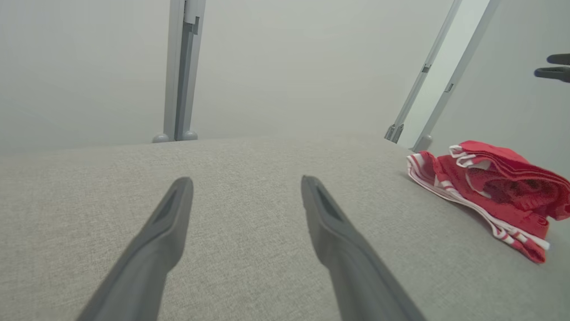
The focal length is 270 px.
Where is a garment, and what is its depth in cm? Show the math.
Location: (501, 192)
Endpoints: (476, 211), (517, 153)
Size in pixels = sqrt((517 - 476)^2 + (211 - 153)^2) = 71 px
Real size: about 8.1 cm
Distance from the camera = focal length * real size / size in pixels = 270 * 8.1 / 71 = 30.8 cm
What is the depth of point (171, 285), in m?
0.171
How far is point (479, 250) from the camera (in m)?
0.273
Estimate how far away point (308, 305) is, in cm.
17.6
